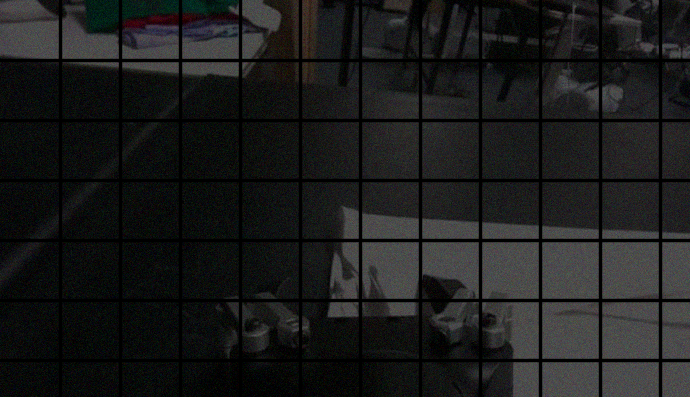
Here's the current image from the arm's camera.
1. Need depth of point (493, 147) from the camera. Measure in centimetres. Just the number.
42.5
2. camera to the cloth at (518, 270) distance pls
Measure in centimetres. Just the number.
27.4
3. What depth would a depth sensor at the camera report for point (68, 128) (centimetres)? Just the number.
37.5
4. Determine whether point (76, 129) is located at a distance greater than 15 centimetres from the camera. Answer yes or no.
Yes.
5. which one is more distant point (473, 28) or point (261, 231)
point (473, 28)
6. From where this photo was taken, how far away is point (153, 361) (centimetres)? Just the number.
19.4
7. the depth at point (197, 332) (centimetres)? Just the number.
20.9
